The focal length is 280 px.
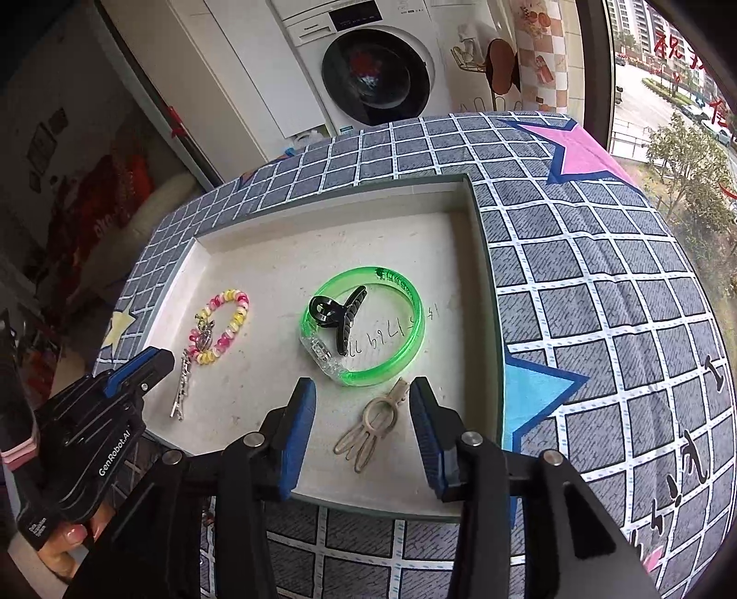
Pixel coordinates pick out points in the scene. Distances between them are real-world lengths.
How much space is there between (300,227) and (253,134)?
1.03 meters

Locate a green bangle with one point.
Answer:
(364, 332)

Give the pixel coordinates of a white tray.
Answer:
(484, 258)

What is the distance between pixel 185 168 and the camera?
105.1 cm

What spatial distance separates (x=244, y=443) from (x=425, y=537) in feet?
0.34

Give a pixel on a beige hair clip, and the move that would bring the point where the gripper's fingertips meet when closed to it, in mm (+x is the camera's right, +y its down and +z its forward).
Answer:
(373,424), offset (6, 21, 11)

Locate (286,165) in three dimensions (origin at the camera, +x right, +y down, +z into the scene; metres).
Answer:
(-0.106, -0.213, 0.355)

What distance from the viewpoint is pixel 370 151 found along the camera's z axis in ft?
1.00

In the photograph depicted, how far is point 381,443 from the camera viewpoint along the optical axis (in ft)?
0.45

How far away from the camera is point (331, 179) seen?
29.3cm

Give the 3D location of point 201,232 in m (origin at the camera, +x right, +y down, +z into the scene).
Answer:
(-0.178, -0.091, 0.272)

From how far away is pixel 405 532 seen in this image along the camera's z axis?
110mm

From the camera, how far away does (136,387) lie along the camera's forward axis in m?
0.14

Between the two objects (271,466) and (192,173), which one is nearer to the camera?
(271,466)

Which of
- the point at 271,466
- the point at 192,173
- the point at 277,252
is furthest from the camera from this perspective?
the point at 192,173

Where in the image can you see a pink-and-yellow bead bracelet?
(226, 325)

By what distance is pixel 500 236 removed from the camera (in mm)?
181

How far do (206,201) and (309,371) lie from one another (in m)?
0.40

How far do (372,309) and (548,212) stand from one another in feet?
0.52

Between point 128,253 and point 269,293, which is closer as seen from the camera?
point 269,293

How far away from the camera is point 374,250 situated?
20.7 cm

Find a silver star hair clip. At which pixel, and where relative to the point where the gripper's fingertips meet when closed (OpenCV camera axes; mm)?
(182, 387), offset (-150, 25, 69)
